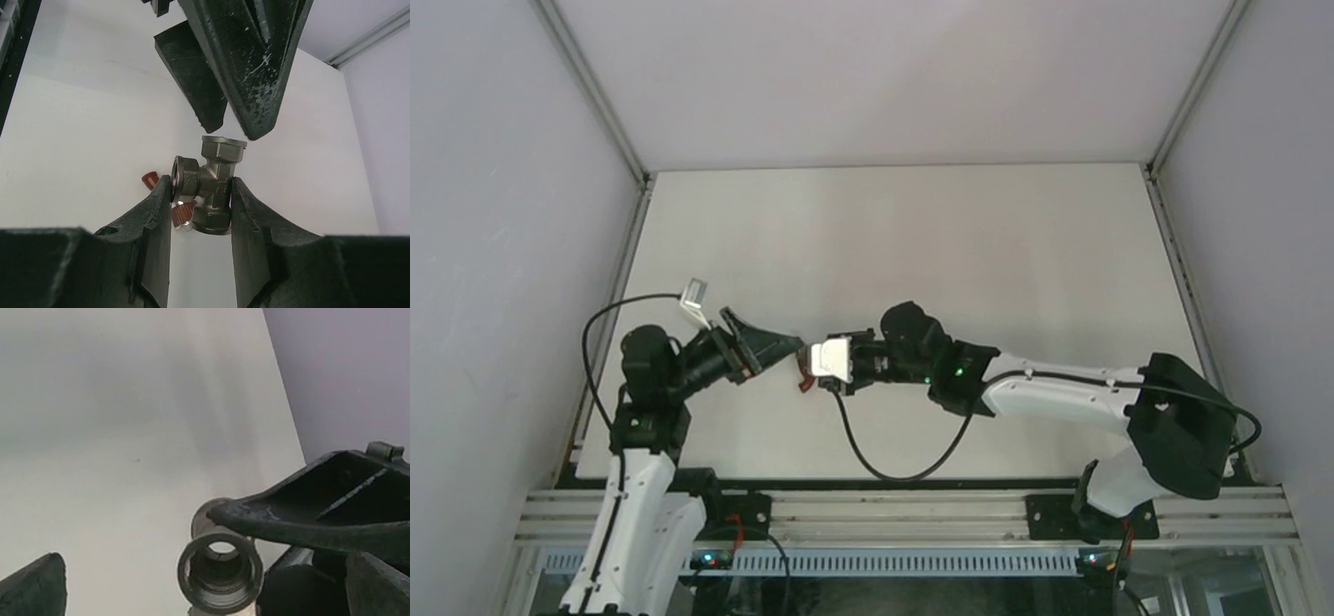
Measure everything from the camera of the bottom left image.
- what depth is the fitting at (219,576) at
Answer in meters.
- approx. 0.160 meters
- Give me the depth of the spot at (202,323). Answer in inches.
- approx. 25.1 inches
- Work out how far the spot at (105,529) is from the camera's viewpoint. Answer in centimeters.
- approx. 40.4 centimeters
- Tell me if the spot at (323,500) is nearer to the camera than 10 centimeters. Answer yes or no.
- no
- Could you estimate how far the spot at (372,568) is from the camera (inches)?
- approx. 4.9 inches
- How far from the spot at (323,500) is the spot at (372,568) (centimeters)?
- approx. 8.0 centimeters
